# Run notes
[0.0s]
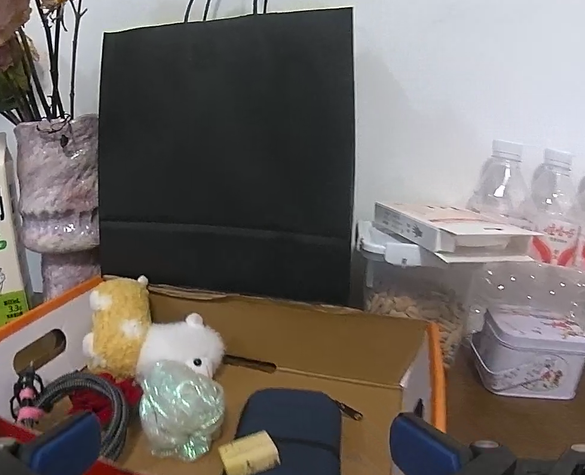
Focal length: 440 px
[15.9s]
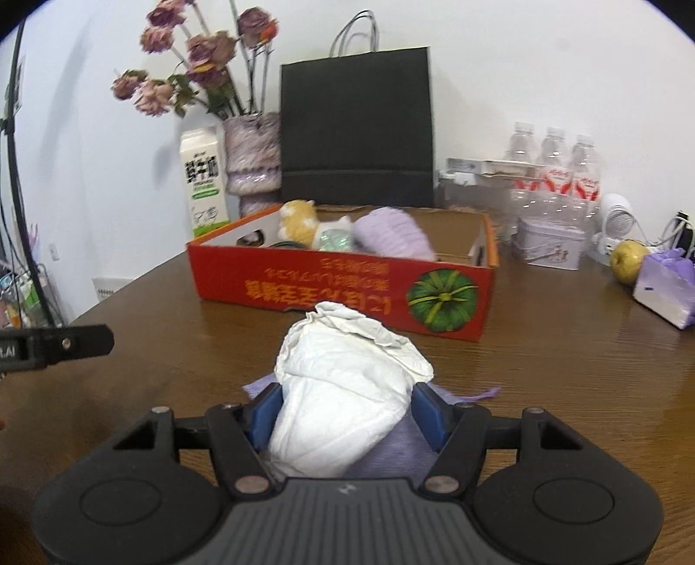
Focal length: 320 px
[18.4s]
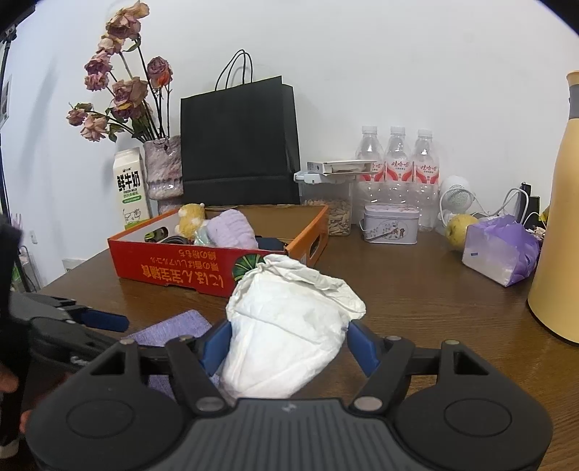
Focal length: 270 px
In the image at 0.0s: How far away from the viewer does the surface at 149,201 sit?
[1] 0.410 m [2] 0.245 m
[1]

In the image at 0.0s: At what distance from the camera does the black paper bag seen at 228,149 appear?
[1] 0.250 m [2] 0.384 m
[2]

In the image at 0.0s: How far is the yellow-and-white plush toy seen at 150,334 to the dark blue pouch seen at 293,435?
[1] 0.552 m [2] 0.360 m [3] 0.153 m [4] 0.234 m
[3]

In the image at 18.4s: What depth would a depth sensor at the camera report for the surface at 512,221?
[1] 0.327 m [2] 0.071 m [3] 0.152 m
[1]

